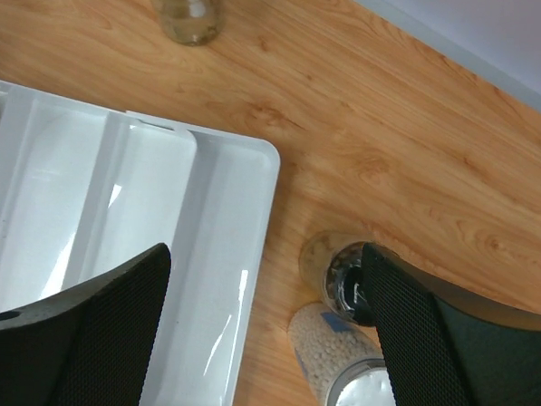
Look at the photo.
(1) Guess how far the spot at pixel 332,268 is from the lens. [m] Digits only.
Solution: 0.254
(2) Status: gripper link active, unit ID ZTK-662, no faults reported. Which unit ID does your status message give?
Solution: Unit ID ZTK-662
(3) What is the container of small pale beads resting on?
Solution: It is resting on the wood-grain surface.
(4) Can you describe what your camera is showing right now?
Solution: Two dark gripper fingers reach over a wooden surface that holds a white divided tray and several clear containers, one of them filled with small pale beads.
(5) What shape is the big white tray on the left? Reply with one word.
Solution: Rectangular
